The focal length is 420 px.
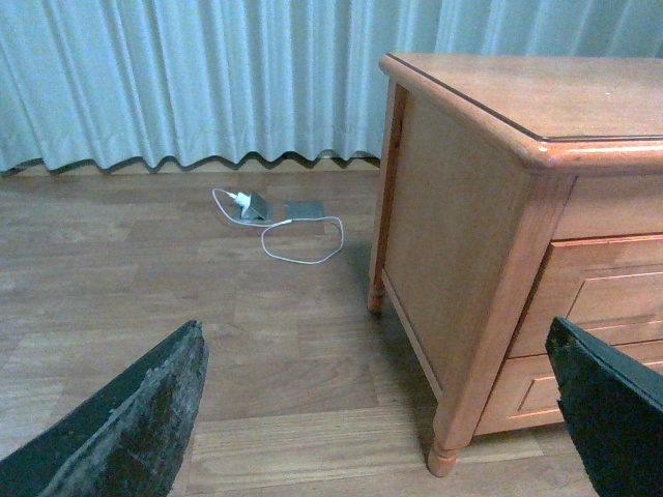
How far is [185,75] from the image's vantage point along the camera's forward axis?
137.7 centimetres

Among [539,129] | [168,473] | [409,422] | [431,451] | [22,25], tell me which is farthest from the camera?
[22,25]

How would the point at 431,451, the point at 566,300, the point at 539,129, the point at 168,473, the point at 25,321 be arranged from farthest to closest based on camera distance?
the point at 25,321
the point at 431,451
the point at 566,300
the point at 539,129
the point at 168,473

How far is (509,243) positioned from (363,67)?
1.27 meters

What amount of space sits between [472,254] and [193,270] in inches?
31.03

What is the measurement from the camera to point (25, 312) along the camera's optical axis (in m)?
0.90

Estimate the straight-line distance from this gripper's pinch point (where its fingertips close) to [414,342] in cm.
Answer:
60.1

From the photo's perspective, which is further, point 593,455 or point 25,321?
point 25,321

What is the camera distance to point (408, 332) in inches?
27.73

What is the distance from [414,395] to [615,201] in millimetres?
506

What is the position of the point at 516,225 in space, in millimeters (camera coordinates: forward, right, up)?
(350, 157, 25)

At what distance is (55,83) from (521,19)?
5.218 feet

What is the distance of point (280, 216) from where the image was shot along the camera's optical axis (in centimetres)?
130.6

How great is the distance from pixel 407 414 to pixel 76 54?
144.6 cm

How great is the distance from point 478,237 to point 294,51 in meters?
1.22

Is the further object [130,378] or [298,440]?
[298,440]

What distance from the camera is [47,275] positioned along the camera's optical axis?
1.01 meters

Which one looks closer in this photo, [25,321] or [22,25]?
[25,321]

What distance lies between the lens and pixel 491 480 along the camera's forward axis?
0.61m

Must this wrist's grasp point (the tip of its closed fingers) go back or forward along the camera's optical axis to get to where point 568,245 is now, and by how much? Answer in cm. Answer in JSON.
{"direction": "forward", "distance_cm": 26.7}

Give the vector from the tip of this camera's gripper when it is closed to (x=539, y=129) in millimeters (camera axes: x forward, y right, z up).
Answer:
(212, 150, 117)

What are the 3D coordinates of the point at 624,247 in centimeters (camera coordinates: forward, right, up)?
(38.4, 27.5, 0.6)

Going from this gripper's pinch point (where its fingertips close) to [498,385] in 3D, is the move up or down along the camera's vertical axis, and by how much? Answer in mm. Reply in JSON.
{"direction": "down", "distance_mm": 133}

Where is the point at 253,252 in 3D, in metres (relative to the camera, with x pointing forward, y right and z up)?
(1.129, -0.213, 0.007)

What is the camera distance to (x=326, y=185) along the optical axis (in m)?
1.52

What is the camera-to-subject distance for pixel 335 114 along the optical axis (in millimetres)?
1557

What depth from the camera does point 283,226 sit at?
125.4cm
